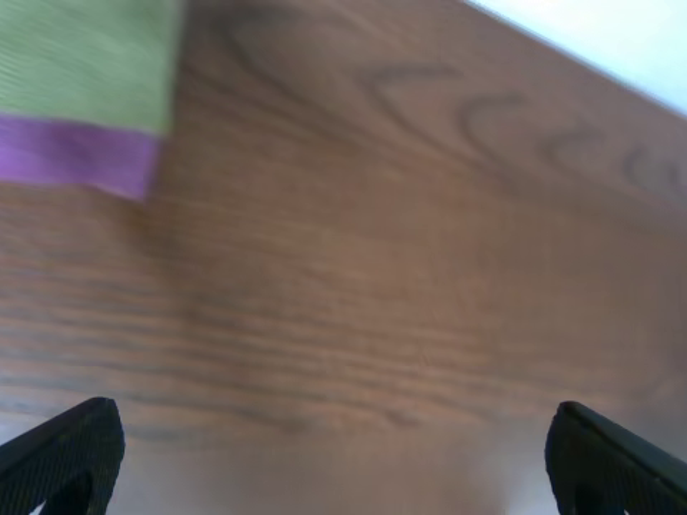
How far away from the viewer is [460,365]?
37.4cm

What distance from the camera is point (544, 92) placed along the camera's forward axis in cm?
44.8

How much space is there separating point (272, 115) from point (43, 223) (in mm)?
150

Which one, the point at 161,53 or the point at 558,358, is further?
the point at 558,358

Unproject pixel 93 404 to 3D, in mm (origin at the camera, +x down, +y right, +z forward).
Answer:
(28, -47, 86)

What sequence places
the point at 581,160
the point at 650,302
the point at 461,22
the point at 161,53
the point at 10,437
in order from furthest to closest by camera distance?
the point at 650,302 → the point at 581,160 → the point at 461,22 → the point at 10,437 → the point at 161,53

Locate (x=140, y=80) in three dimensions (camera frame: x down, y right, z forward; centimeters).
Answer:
(-6.5, -7.5, 16.9)

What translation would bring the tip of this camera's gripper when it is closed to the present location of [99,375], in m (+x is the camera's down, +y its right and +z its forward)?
(0.030, -0.128, 0.151)

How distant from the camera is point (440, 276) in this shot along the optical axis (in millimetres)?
369

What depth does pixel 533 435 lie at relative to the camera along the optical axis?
41.3cm

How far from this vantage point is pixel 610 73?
509 mm

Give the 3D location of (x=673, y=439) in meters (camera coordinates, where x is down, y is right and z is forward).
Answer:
(0.205, 0.370, 0.526)

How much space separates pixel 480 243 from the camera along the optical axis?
0.393 meters

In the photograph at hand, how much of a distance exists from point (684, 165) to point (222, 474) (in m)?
0.623

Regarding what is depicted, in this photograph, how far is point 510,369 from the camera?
15.82 inches

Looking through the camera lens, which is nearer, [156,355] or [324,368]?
[156,355]

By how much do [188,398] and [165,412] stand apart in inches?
0.57

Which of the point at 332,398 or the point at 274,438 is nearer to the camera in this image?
the point at 274,438

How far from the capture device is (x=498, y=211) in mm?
406

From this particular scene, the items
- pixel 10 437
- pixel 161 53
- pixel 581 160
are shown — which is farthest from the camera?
pixel 581 160

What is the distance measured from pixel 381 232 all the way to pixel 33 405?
23.7 cm

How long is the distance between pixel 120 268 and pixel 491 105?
328mm

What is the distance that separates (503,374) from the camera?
0.398 m

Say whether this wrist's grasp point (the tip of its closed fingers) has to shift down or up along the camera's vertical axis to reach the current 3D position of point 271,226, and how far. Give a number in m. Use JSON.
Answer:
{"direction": "up", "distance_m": 0.054}

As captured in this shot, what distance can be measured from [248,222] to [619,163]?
1.378ft

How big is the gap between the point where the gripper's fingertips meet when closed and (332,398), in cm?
22.9

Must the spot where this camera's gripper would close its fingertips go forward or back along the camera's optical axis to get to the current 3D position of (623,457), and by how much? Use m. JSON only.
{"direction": "back", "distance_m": 0.023}
